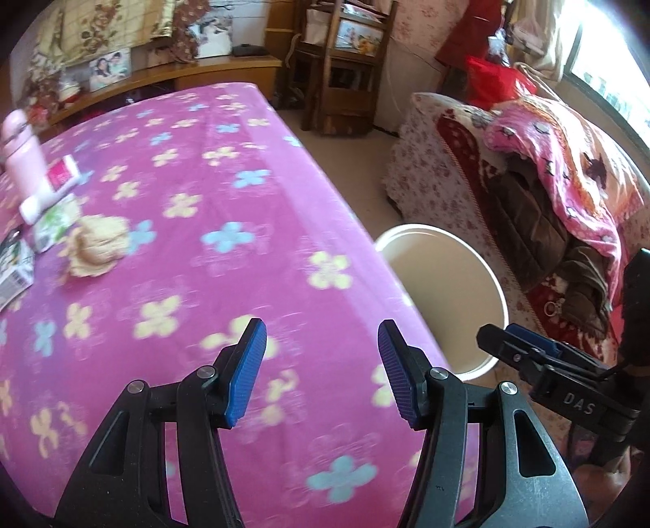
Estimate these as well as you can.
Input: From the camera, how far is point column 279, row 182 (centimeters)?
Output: 27.0
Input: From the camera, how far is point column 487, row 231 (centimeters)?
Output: 54.5
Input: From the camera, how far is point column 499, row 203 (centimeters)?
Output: 46.8
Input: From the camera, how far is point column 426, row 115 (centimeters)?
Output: 63.4
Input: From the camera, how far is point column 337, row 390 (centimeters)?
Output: 15.6
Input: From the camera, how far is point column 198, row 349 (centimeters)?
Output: 15.3
